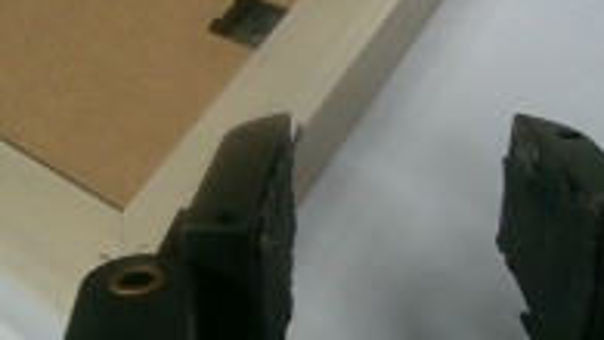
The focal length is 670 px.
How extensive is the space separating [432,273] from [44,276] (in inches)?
2.92

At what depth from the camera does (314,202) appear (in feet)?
0.502

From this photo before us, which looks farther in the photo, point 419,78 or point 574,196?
point 419,78

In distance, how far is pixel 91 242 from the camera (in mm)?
124

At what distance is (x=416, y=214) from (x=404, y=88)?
35 mm

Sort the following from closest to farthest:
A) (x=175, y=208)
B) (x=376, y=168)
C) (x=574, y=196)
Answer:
(x=574, y=196) < (x=175, y=208) < (x=376, y=168)

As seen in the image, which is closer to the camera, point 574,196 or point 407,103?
point 574,196

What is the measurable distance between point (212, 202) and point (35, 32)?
0.125 m

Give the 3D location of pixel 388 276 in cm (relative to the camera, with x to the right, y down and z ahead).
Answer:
(1.8, 2.2, 14.0)

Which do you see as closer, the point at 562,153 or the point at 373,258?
the point at 562,153

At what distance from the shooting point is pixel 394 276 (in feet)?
0.459

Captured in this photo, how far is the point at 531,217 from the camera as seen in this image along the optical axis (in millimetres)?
92

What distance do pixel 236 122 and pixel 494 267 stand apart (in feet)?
0.197

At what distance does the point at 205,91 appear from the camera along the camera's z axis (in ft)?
0.518

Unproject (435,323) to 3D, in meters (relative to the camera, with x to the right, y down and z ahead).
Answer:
(0.026, 0.030, 0.133)

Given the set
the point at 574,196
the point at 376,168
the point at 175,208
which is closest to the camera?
the point at 574,196

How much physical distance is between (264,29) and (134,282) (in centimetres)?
10.4

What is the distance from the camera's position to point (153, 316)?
6.7 cm

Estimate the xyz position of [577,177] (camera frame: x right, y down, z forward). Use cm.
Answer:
(3.3, 0.1, 8.0)

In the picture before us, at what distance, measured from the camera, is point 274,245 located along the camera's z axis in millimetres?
83

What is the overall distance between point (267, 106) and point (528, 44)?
70 mm

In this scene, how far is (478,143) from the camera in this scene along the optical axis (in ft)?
0.497

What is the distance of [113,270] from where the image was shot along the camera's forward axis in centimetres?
7.4
